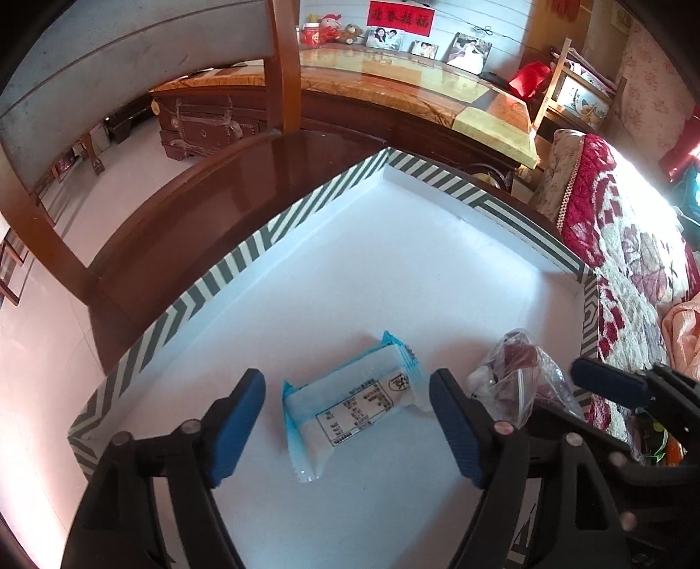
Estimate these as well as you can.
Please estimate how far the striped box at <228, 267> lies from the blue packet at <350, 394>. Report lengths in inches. Straight line: 3.7 inches.
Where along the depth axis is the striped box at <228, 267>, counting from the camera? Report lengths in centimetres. Maybe 13.9 centimetres.
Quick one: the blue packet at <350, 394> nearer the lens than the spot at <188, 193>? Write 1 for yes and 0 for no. 1
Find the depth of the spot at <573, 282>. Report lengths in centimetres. The spot at <573, 282> sits about 17.5 centimetres away.
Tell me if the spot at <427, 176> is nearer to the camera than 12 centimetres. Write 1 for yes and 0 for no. 0
